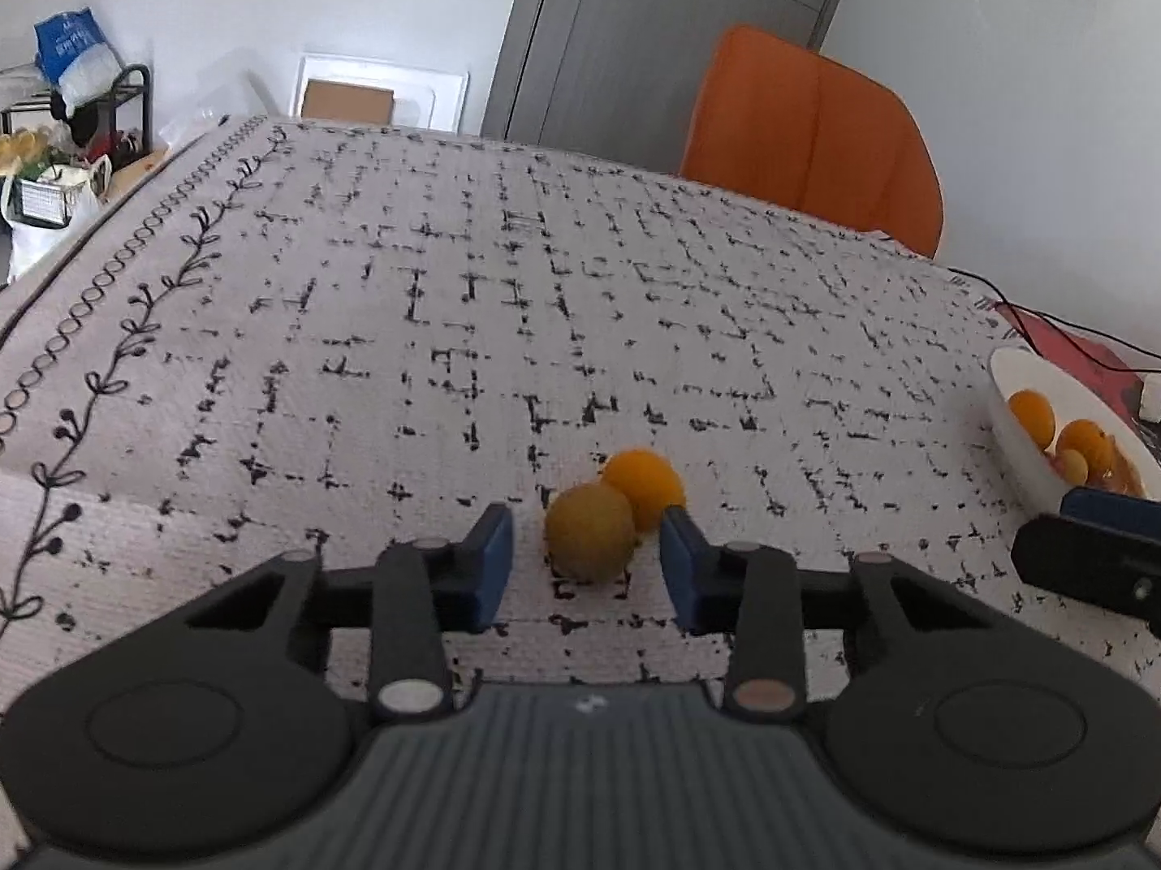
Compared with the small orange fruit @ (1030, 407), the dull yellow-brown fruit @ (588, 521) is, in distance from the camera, closer.
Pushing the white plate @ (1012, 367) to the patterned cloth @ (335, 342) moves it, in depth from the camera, closer
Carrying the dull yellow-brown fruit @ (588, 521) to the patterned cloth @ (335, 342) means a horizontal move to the left in the frame.
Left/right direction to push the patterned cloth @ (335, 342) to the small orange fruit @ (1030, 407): right.
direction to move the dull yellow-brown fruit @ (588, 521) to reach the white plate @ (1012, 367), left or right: right
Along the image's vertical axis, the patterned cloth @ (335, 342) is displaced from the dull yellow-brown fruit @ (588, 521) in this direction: up.
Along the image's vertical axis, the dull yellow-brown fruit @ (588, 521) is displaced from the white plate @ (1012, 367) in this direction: down.
